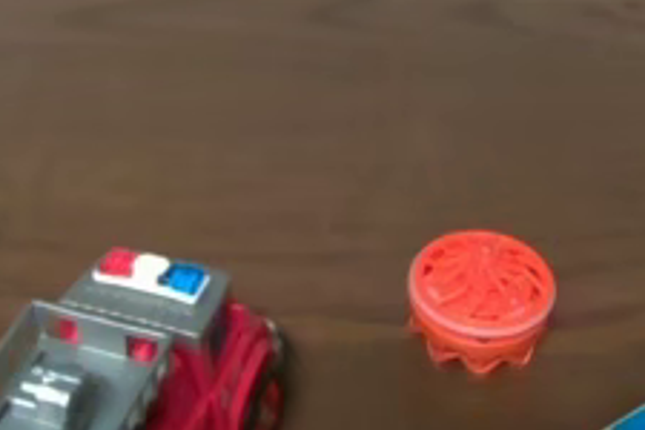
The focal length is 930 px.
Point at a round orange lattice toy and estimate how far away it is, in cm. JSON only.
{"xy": [483, 282], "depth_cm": 32.7}
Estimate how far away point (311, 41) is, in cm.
50.7
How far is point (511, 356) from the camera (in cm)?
32.1
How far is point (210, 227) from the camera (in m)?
0.377
